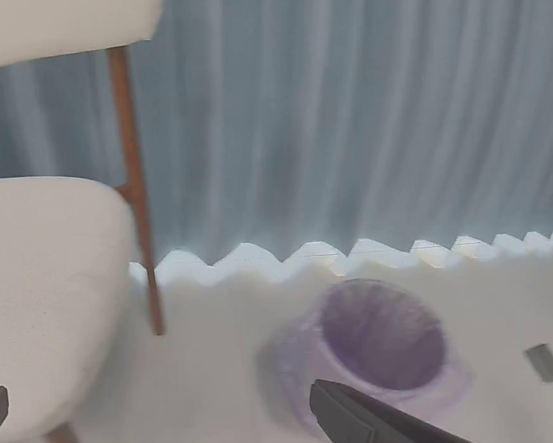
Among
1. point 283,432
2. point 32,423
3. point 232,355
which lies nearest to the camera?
point 32,423

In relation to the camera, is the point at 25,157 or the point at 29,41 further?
the point at 25,157

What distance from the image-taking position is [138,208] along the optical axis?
0.500 metres

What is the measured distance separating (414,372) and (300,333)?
21.1 centimetres

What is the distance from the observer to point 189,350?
2.232ft

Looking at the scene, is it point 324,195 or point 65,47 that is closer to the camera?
point 65,47

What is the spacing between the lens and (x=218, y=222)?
2.640ft

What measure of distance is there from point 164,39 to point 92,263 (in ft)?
1.815

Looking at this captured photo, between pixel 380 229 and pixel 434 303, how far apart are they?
0.900 ft

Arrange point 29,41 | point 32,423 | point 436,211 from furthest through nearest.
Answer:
point 436,211 > point 29,41 > point 32,423

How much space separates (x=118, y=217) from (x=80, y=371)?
0.640 feet

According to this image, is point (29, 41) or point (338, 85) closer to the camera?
point (29, 41)

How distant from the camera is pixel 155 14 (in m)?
0.283

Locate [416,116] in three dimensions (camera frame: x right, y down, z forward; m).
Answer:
(0.387, -0.272, 0.880)

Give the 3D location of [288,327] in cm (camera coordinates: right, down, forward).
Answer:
(3.6, 25.4, 79.4)

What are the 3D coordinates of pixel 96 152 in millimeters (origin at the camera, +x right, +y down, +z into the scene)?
(-412, -170, 676)

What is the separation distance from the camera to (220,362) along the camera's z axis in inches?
26.43

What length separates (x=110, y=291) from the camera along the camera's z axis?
23.5 cm

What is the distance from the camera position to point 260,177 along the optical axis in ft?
2.839

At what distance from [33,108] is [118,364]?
585 mm

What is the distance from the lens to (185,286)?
84.5 cm

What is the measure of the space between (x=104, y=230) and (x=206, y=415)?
45.8cm

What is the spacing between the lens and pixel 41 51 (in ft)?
1.002
